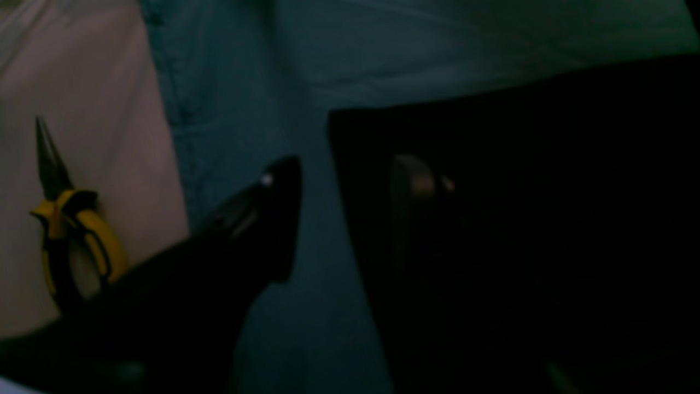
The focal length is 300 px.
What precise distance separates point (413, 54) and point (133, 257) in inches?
11.49

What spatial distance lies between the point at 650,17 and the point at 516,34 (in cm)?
14.2

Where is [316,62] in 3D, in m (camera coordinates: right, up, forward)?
(-0.035, 0.122, 0.263)

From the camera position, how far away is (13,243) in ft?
0.766

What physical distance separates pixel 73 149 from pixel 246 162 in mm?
144

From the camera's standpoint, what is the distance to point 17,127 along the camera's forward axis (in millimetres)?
245

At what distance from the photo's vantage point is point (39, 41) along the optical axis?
0.254 metres

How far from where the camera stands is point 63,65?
25.2 centimetres

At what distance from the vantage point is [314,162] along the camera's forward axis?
25.4 cm

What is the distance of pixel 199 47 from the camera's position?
25.9cm

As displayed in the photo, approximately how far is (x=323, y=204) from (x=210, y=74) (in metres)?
0.150

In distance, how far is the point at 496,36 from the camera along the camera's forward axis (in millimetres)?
274

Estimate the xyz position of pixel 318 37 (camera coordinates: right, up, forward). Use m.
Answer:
(-0.033, 0.146, 0.265)

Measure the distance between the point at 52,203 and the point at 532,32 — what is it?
0.435 metres

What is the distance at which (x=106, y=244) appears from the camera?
0.727 feet

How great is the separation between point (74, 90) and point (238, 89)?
140 mm

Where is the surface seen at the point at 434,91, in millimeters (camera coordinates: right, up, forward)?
(70, 97, 265)

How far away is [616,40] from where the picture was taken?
279 mm
